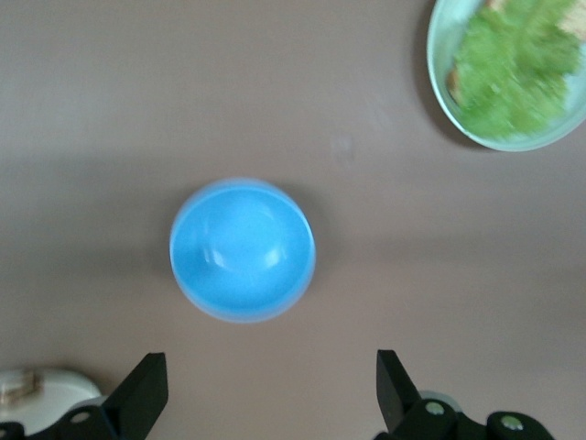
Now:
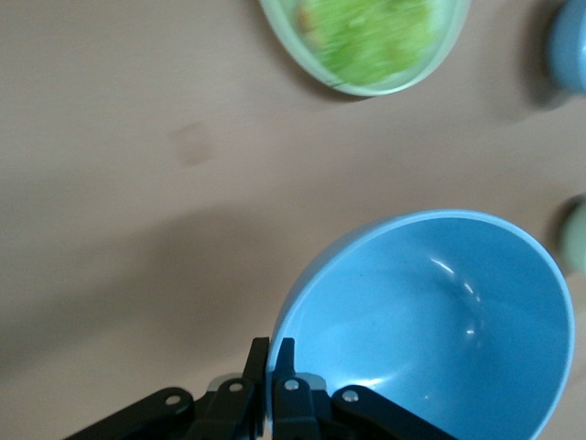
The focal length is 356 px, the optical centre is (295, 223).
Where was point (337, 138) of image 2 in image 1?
[453, 176]
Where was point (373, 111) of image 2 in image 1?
[490, 162]
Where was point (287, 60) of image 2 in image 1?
[431, 108]
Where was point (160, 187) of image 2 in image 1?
[314, 174]
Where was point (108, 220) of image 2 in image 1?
[274, 185]
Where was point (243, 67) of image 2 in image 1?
[396, 106]
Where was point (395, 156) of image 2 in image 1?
[500, 204]
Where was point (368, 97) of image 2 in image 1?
[489, 150]
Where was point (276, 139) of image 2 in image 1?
[404, 163]
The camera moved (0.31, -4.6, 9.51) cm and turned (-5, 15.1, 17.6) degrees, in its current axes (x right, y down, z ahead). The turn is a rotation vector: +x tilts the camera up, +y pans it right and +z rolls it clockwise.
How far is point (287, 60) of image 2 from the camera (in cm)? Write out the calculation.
Same point in image 1: (431, 108)
Lens distortion: small
With the camera's turn undone = (431, 108) rotated by (5, -15.1, -17.6) degrees = (291, 58)
Disparity in x = 291 - 287 = 4 px, too small to triangulate
Estimated depth ~ 28.6 cm
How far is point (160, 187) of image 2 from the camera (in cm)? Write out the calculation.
Same point in image 1: (314, 174)
Lens distortion: small
With the camera's turn undone = (314, 174) rotated by (5, -15.1, -17.6) degrees = (198, 152)
Disparity in x = 198 - 160 = 38 px
Pixels from centre = 198 - 295 = -97 px
Depth = (focal length * move right - pixels from centre * move ahead) / disparity = (356 * 0.31 - (-97) * 9.51) / 38 = (110.36 - (-922.47)) / 38 = 1032.83 / 38 = 27.2 cm
